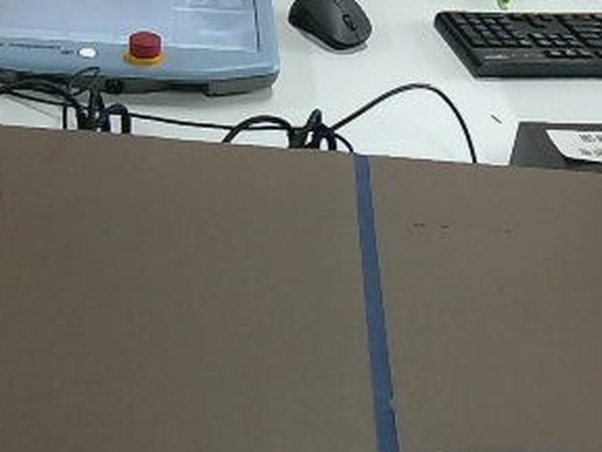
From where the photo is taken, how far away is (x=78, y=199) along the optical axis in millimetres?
584

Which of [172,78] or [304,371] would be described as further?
[172,78]

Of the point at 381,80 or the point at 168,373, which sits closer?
the point at 168,373

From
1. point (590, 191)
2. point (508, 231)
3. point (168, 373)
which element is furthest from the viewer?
point (590, 191)

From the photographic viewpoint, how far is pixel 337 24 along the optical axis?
1.024 meters

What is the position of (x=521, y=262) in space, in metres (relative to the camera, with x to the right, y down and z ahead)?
(0.133, 0.023, 0.579)

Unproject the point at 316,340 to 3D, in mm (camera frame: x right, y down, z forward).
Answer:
(9, 58, 510)

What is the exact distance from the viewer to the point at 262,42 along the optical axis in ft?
3.097

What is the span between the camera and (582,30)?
43.30 inches

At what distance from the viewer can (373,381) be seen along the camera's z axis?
1.609 ft

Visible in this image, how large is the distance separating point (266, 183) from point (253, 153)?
0.118ft

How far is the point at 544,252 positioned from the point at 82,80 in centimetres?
46.5

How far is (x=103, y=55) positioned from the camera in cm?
88.4

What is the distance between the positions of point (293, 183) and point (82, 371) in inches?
7.76

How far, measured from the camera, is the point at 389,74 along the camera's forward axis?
39.05 inches

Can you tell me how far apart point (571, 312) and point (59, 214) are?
29.7 centimetres

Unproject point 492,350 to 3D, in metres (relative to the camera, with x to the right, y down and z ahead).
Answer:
(0.102, 0.066, 0.516)

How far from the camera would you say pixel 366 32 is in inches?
40.53

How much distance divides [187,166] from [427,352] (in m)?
0.207

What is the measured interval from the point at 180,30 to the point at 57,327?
0.515m

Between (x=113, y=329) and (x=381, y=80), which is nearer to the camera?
(x=113, y=329)

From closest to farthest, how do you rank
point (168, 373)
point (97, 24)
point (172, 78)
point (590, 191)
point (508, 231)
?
point (168, 373)
point (508, 231)
point (590, 191)
point (172, 78)
point (97, 24)

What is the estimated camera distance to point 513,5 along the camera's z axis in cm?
117.3
